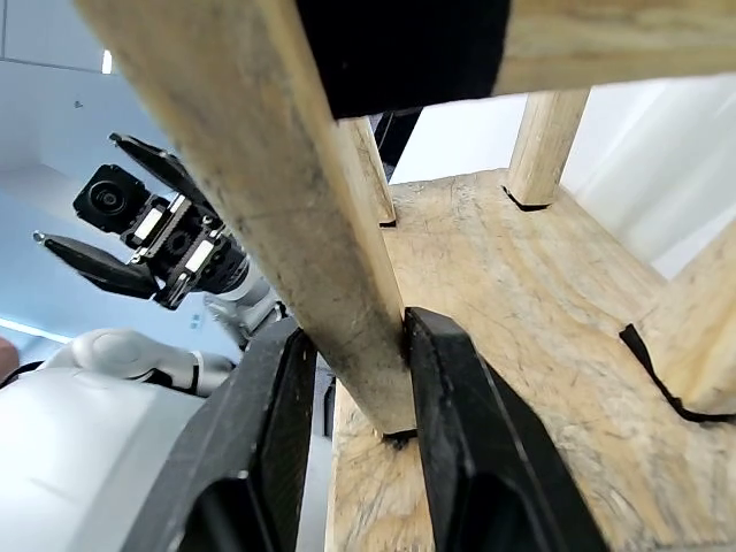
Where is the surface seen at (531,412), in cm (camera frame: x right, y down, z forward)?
(3.0, 2.0, 6.3)

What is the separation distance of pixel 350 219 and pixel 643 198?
18.2cm

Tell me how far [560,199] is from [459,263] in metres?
0.091

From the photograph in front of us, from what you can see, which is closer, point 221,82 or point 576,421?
point 221,82

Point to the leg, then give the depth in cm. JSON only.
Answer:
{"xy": [286, 207], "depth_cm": 5.8}

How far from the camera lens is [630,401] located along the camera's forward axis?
0.112 m

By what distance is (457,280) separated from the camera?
6.40 inches

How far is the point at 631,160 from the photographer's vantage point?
18.3 cm

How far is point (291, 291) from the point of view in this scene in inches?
2.72

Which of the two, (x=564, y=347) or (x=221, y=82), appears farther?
(x=564, y=347)

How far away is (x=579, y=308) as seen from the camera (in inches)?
5.66

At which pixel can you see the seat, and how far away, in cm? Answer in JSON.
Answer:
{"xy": [542, 286], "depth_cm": 15.4}

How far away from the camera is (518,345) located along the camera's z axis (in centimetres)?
13.3

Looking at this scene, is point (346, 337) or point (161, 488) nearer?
point (161, 488)

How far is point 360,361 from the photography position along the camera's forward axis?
0.290ft

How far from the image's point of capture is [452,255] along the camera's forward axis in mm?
178

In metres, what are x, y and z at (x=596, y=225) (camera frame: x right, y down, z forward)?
(0.126, -0.039, 0.189)

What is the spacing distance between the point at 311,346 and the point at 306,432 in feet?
0.063
